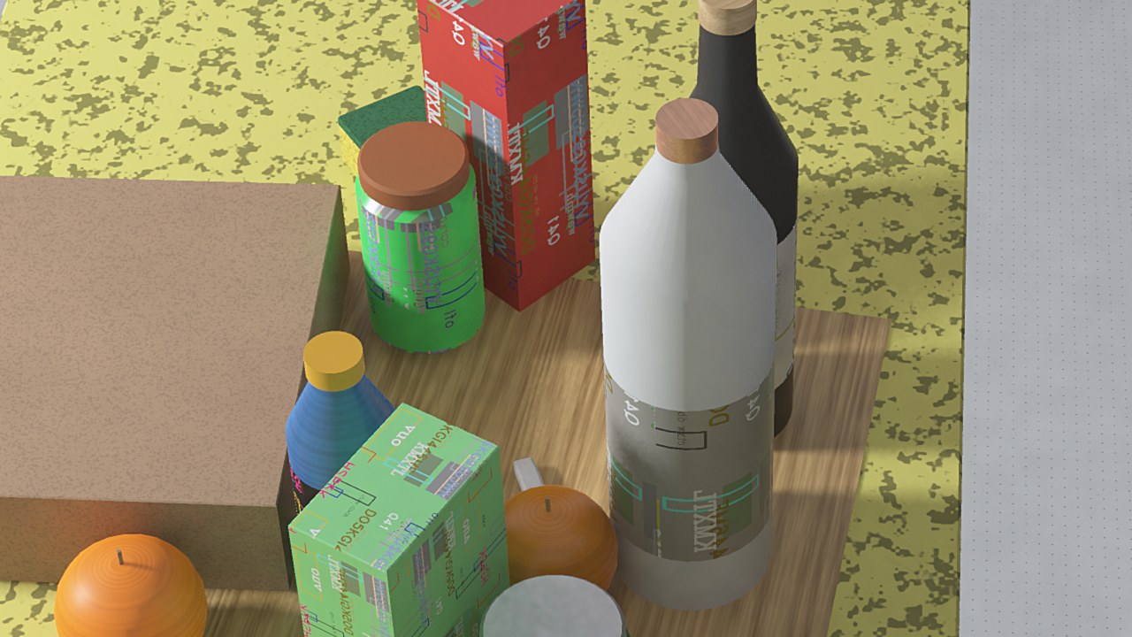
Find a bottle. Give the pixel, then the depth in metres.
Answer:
[689, 370], 1.504 metres

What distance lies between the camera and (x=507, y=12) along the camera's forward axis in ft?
5.51

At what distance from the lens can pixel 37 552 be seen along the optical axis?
5.399 feet

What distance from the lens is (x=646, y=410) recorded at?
1534 mm

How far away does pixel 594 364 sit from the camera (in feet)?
5.80

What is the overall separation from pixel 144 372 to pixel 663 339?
33.7cm

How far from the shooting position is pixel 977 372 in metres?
2.99

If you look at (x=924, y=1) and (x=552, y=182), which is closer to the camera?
(x=552, y=182)

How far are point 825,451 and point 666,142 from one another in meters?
0.33

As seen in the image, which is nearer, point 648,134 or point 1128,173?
point 648,134

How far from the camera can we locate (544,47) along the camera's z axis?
1.69m

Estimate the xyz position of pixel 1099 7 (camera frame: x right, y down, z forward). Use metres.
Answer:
(0.597, -0.348, 3.391)

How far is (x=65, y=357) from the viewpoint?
1.69 m

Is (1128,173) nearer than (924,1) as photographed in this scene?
No

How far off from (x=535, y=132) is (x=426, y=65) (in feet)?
0.24

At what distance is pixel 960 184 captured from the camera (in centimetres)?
187.0

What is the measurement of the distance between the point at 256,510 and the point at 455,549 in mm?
152

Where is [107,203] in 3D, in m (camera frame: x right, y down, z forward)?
(-0.269, -0.068, 1.778)
